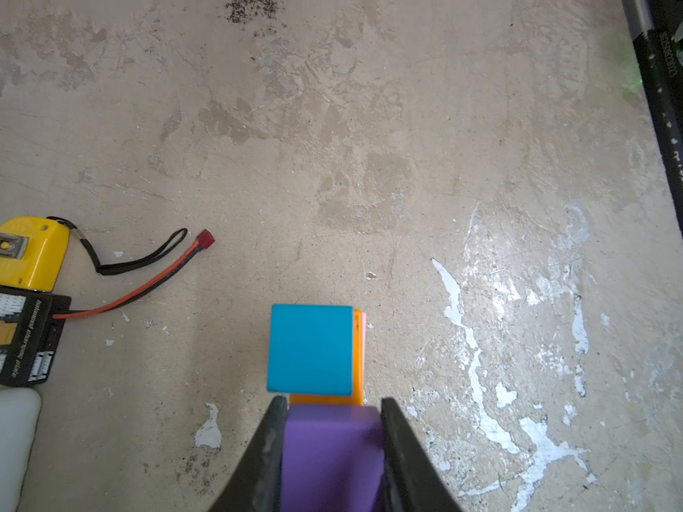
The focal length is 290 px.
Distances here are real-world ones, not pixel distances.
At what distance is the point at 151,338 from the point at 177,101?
21.4cm

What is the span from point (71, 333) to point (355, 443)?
0.28 m

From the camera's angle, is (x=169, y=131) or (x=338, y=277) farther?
(x=169, y=131)

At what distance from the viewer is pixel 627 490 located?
0.681 feet

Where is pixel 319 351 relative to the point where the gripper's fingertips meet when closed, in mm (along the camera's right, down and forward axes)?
(-4, -18, 7)

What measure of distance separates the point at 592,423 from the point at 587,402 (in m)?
0.01

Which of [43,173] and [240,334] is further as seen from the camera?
[43,173]

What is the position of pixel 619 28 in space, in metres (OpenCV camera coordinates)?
(0.267, -0.205, 0.282)

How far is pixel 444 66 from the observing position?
0.28m

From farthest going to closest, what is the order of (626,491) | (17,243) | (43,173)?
(43,173)
(17,243)
(626,491)

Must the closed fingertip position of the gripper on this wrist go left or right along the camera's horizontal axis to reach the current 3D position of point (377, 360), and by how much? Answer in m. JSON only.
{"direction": "right", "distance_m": 0.032}

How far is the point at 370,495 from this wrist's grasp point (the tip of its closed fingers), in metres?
0.02

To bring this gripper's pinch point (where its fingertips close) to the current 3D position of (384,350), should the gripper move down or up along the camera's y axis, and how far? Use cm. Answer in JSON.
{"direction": "down", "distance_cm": 2.0}

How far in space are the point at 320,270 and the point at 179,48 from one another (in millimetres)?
268

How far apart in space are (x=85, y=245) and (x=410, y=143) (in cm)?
30.4

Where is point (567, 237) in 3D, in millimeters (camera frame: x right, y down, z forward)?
(187, -15, 244)

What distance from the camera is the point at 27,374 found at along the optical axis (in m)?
0.22

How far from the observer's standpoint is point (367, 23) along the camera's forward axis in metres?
0.29

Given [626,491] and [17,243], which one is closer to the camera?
[626,491]

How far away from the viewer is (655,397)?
21.9 centimetres

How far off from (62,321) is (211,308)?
0.426ft

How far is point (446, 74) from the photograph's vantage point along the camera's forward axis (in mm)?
277

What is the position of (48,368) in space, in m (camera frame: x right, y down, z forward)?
(-0.244, 0.088, 0.231)

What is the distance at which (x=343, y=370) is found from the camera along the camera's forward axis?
0.10m

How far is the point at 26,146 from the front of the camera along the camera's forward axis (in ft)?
0.91

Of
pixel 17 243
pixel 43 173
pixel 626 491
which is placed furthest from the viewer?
pixel 43 173

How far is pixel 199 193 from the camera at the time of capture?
261 mm
